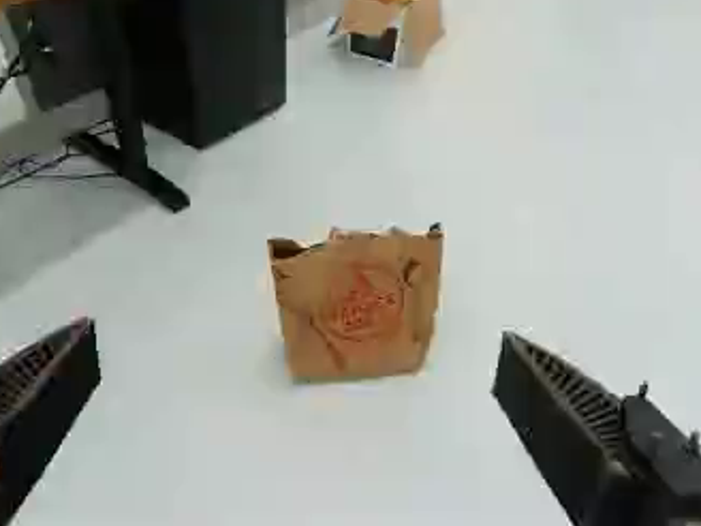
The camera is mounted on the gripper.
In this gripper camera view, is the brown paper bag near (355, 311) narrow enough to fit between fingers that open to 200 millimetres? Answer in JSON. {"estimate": false}
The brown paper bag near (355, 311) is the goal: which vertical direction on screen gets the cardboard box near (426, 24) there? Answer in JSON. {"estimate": "down"}
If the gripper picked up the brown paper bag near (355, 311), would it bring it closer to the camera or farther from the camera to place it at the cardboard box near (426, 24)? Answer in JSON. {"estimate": "farther"}
